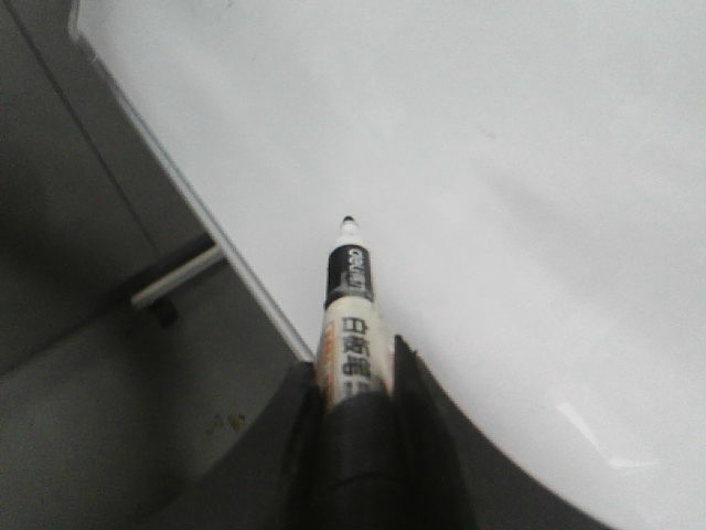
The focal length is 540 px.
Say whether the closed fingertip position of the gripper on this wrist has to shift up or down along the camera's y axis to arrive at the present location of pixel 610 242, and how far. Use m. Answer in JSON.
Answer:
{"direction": "up", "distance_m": 0.037}

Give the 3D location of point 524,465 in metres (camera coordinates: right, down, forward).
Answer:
(0.103, 0.126, 0.323)

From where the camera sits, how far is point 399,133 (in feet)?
1.139

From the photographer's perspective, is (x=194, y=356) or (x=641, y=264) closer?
(x=641, y=264)

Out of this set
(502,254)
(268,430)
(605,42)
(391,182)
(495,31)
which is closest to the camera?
(268,430)

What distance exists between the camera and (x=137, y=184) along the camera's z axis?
37.33 inches

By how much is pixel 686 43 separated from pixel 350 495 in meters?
0.245

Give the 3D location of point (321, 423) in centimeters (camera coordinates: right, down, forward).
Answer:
(-0.5, 2.8, 8.9)

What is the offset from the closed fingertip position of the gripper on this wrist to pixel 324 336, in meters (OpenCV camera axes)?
(-0.009, -0.012, 0.013)

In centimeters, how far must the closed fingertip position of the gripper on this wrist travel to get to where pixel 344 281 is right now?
4.0

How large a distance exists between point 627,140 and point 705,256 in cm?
6.2

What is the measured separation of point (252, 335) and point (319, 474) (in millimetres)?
1153

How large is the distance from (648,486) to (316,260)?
0.841 ft

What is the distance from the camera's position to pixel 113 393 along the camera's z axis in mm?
1139

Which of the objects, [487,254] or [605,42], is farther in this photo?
[487,254]

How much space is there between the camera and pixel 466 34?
30.3cm

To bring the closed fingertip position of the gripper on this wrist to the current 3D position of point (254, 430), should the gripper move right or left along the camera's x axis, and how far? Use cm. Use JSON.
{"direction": "left", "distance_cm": 1.8}

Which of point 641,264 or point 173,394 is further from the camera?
point 173,394

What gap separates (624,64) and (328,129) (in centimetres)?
20.0

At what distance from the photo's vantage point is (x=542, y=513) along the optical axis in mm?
63

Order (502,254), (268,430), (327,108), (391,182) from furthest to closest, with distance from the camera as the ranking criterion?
(327,108) > (391,182) > (502,254) > (268,430)

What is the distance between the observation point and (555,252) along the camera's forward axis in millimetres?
288

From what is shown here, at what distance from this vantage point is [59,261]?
99.0 centimetres

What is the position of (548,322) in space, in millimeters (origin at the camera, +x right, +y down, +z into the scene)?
(109, 38, 297)

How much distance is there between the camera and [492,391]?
0.330m

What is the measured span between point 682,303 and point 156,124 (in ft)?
1.641

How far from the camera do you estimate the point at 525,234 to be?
298 mm
